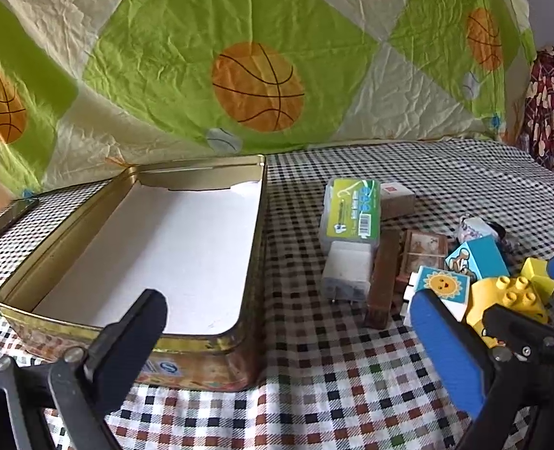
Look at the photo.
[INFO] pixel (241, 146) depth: 51.3 centimeters
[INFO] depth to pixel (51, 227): 33.9 centimeters
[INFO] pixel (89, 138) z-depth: 43.8 centimeters
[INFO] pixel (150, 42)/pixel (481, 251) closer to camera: pixel (481, 251)
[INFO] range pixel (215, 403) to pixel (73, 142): 51.0 centimeters
